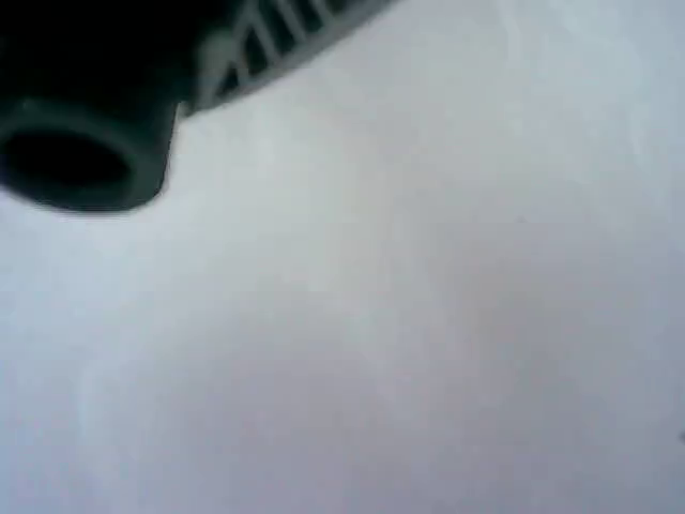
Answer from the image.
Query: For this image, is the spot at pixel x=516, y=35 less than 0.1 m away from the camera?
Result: no
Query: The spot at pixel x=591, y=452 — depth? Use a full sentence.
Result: The z-distance from the camera to the spot at pixel x=591, y=452 is 0.220 m.
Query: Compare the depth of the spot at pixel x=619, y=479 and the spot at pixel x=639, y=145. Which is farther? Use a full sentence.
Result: From the camera's viewpoint, the farther of the spot at pixel x=619, y=479 and the spot at pixel x=639, y=145 is the spot at pixel x=619, y=479.
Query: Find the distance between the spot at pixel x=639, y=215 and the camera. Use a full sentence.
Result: The distance from the camera to the spot at pixel x=639, y=215 is 0.187 m.
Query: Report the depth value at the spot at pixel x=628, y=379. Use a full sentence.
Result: The image puts the spot at pixel x=628, y=379 at a depth of 0.208 m.
